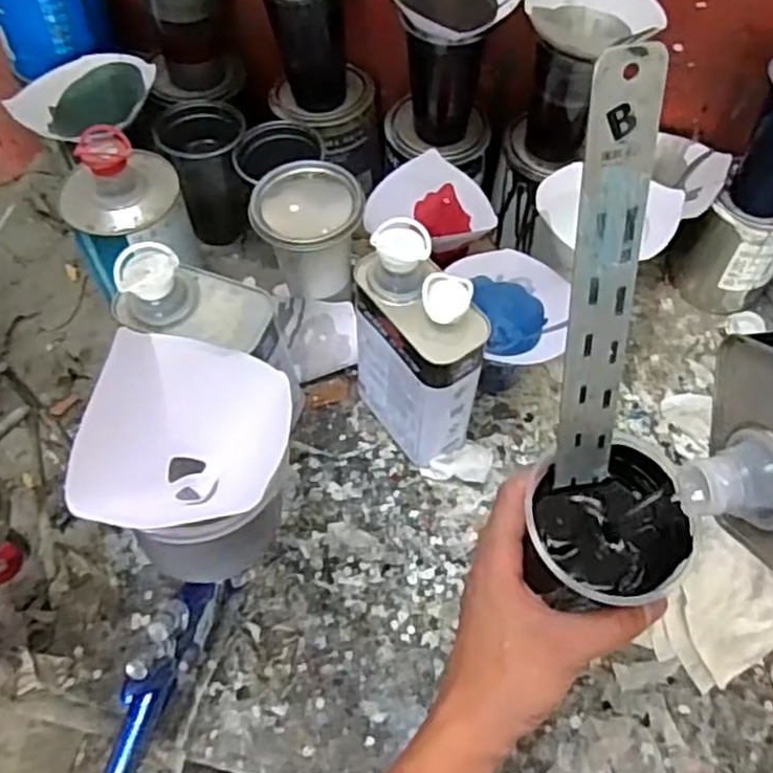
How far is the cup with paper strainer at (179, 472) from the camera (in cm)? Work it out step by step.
Opposite edges: (238, 351), (176, 582)
Actual size ≈ 13.8 cm
Apparent size = √((238 − 176)² + (582 − 351)²) = 239 px
Focal length ≈ 730 px
Distance = focal length × actual size / apparent size = 730 × 13.8 / 239 = 42.2 cm
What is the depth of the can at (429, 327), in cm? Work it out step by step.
Opposite edges: (410, 218), (426, 467)
Actual size ≈ 21.0 cm
Apparent size = √((426 − 410)² + (467 − 218)²) = 250 px
Distance = focal length × actual size / apparent size = 730 × 21.0 / 250 = 61.3 cm
